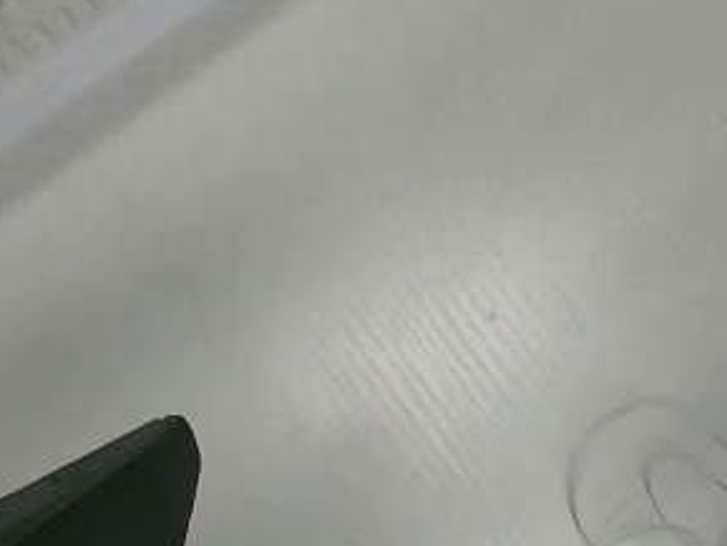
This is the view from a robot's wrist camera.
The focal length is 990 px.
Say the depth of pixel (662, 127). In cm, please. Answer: Roughly 38.8 cm
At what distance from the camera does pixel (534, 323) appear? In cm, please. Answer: Roughly 36.9 cm
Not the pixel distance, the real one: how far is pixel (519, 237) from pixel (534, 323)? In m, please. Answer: Roughly 0.033 m
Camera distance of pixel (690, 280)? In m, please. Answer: Roughly 0.377 m
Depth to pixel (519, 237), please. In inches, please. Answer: Roughly 14.7 in
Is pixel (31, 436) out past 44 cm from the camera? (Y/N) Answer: N
